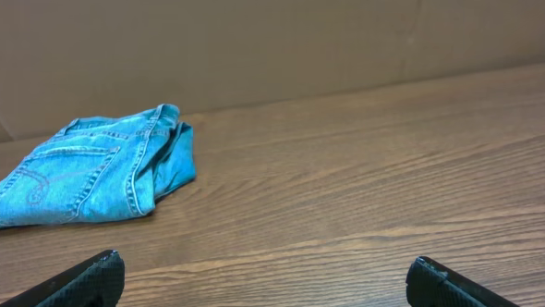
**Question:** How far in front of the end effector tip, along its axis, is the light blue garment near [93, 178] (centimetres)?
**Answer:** 25.9 centimetres

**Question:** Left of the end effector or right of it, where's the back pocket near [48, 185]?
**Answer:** Left

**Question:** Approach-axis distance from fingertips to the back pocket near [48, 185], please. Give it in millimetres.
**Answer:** 247 millimetres

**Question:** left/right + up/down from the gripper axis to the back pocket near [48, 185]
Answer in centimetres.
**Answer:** Left: 27.3 centimetres / down: 11.7 centimetres

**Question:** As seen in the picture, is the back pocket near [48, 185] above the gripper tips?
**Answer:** Yes

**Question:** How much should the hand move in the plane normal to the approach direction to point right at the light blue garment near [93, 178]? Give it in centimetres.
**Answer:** Left: 22.1 centimetres / down: 11.3 centimetres

